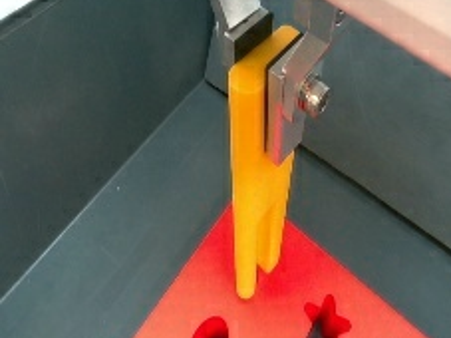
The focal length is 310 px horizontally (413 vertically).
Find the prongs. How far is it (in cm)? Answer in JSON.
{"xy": [251, 279], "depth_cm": 22.5}
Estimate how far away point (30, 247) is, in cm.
31.4
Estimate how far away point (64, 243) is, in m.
0.330
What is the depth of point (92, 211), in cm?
34.8
